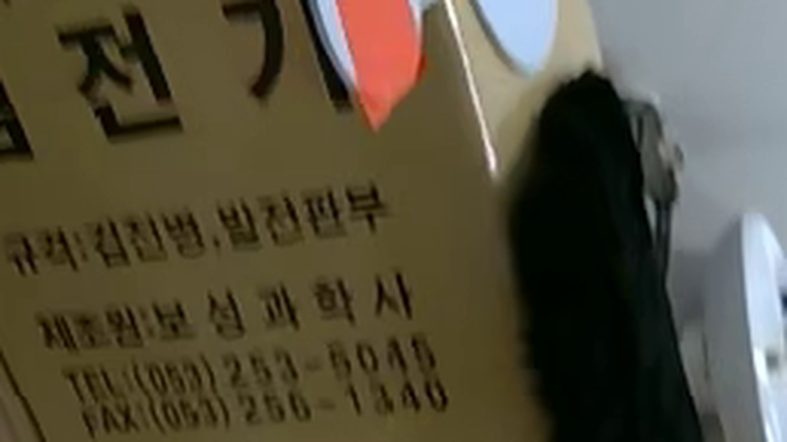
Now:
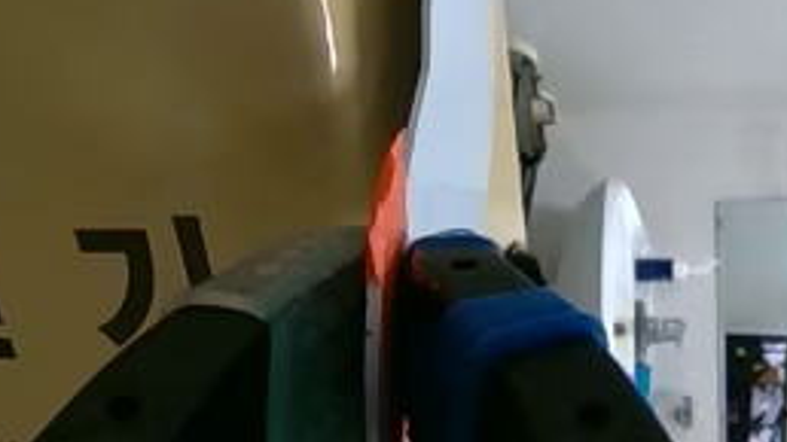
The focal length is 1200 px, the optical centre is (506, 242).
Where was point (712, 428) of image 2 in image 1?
out of view
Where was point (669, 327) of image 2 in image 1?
out of view
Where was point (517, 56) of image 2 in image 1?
[639, 102]
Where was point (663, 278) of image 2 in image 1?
out of view
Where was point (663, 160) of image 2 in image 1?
out of view
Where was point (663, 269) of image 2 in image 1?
out of view
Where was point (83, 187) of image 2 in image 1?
out of view
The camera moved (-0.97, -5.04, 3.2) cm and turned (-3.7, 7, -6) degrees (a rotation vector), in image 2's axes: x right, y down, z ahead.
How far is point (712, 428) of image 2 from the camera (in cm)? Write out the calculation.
Same point in image 1: out of view, so can't triangulate
Estimated depth ≈ 254.8 cm
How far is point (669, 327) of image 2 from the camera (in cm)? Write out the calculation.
Same point in image 1: out of view, so can't triangulate
Estimated depth ≈ 257.4 cm
